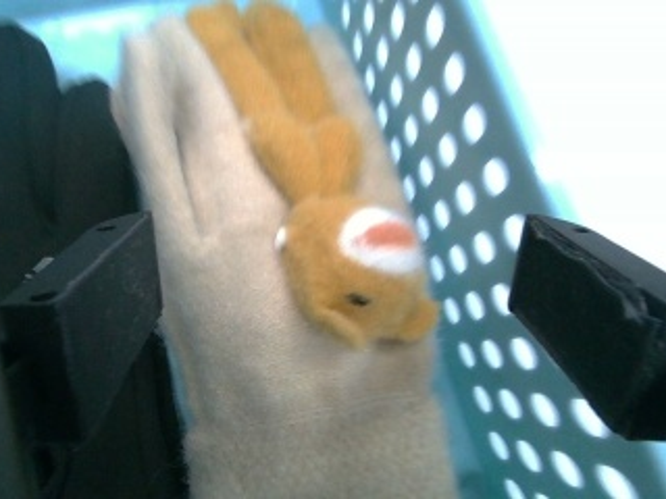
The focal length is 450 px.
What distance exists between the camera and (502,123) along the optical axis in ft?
0.37

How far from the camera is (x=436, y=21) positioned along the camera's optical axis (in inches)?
5.00

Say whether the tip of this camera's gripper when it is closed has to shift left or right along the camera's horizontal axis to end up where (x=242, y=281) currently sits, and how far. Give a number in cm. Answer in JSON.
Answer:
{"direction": "left", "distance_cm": 2.8}

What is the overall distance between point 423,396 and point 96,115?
140 millimetres

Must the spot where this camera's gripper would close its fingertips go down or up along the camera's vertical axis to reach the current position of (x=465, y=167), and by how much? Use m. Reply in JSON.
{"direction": "up", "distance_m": 0.030}

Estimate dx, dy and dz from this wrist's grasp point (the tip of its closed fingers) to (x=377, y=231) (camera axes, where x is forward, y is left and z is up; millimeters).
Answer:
(7, -8, 11)

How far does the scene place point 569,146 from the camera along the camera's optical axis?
21.3 cm

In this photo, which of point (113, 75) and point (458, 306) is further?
point (113, 75)

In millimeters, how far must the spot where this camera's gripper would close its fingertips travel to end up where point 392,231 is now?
19

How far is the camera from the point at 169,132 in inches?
5.33

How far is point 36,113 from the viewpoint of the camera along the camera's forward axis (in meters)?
0.14

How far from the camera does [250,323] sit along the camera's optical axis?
118 millimetres

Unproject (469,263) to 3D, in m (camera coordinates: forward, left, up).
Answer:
(0.138, -0.041, -0.004)

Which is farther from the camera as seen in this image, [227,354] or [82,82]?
[82,82]

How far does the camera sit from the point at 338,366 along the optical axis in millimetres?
122

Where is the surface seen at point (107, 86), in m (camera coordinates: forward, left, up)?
(0.158, 0.082, 0.059)

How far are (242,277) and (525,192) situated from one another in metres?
0.07

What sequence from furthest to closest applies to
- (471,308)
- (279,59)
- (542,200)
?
(279,59) → (471,308) → (542,200)

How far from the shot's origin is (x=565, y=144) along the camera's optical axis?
0.21 metres

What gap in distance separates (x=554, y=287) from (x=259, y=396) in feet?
0.24

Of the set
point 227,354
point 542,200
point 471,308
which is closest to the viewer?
point 542,200

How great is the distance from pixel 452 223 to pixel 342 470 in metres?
0.08

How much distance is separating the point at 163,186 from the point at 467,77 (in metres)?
0.09

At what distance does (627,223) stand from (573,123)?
0.05m

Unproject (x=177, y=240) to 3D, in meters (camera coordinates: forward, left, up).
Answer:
(0.122, 0.043, 0.003)

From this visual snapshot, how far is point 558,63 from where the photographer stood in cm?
22.4

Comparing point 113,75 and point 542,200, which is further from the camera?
point 113,75
